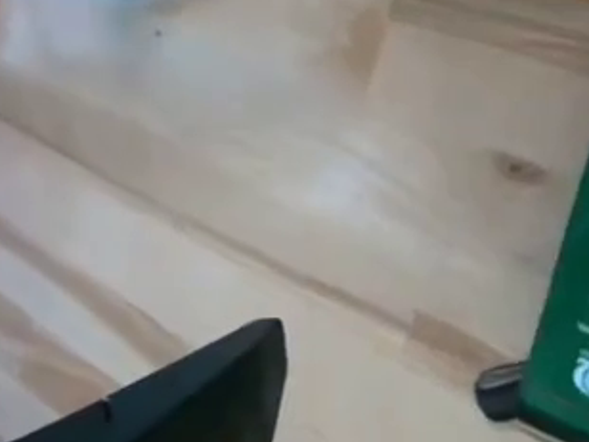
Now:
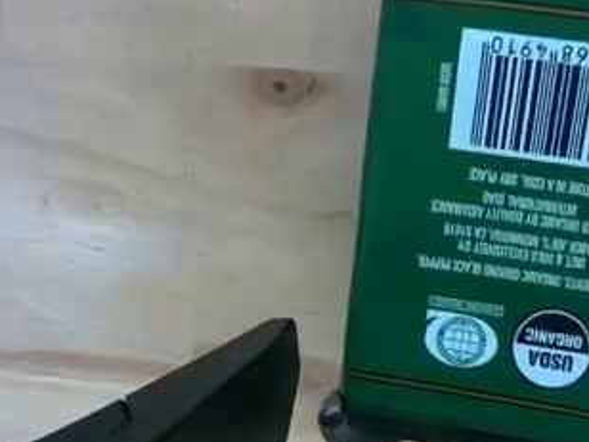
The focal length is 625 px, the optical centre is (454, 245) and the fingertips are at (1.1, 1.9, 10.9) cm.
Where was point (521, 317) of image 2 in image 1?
out of view
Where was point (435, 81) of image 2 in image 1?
out of view
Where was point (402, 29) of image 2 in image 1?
out of view
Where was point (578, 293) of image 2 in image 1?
out of view
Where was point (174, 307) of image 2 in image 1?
[408, 282]
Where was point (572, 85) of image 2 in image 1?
out of view
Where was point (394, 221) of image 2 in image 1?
[568, 298]
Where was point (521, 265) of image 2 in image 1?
out of view
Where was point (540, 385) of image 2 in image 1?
out of view
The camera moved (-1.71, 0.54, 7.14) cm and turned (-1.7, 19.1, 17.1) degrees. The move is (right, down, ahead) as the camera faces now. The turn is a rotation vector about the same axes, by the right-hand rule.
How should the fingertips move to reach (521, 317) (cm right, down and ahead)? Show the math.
Match in image 1: out of view, so can't triangulate
Depth ≈ 10.6 cm
Right of the camera = (x - centre x) · depth / focal length = (521 - 454) · 10.6 / 625 = 1.1 cm
Down from the camera = (y - centre y) · depth / focal length = (317 - 245) · 10.6 / 625 = 1.2 cm
From the fingertips = (right, down, depth) - fingertips = (1.1, 1.2, 10.6) - (1.1, 1.9, 10.9) = (0.0, -0.7, -0.3) cm
Would the fingertips close on that exact spot? yes
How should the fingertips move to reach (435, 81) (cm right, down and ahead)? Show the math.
Match in image 1: out of view, so can't triangulate
Depth ≈ 10.1 cm
Right of the camera = (x - centre x) · depth / focal length = (435 - 454) · 10.1 / 625 = -0.3 cm
Down from the camera = (y - centre y) · depth / focal length = (81 - 245) · 10.1 / 625 = -2.7 cm
From the fingertips = (right, down, depth) - fingertips = (-0.3, -2.7, 10.1) - (1.1, 1.9, 10.9) = (-1.4, -4.6, -0.8) cm
Would the fingertips close on that exact spot? no
